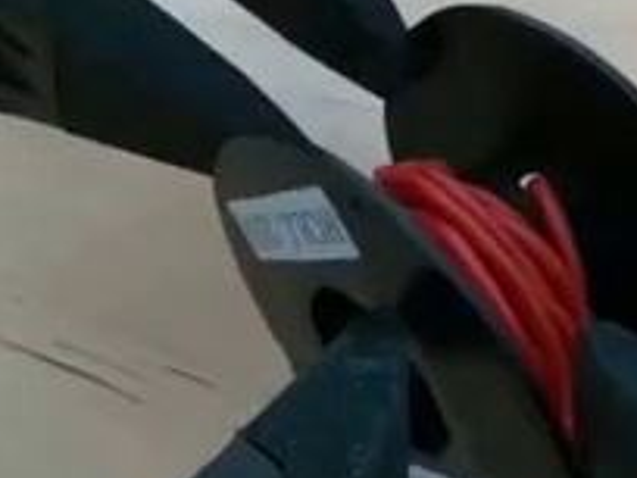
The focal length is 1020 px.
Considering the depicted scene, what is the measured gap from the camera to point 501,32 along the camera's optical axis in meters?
0.12

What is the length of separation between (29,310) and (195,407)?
0.128 feet

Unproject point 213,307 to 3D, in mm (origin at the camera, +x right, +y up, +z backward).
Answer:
(-18, -12, -181)

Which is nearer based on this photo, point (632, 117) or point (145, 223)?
point (632, 117)

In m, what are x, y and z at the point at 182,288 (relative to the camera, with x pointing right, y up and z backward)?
(-0.024, -0.009, -0.185)

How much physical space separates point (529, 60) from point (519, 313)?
0.105 feet

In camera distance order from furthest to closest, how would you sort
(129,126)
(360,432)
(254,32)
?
(254,32) > (129,126) > (360,432)

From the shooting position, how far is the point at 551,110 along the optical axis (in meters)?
0.12

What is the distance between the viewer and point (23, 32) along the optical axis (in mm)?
127

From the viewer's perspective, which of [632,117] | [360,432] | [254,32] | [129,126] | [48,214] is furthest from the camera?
[254,32]

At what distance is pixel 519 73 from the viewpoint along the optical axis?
12.3 cm

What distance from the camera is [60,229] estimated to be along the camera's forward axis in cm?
19.9

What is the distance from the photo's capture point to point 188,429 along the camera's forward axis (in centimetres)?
16.5

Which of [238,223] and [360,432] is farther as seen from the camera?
[238,223]

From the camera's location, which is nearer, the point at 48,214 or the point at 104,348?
the point at 104,348

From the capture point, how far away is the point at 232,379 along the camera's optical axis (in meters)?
0.17

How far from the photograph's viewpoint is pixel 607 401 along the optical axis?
0.09 metres

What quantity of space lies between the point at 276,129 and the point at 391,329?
0.04 meters

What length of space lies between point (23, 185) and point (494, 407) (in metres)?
0.13

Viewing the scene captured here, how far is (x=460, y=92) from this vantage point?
0.429ft

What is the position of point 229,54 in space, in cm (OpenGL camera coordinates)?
(-2.0, 4.2, -22.8)
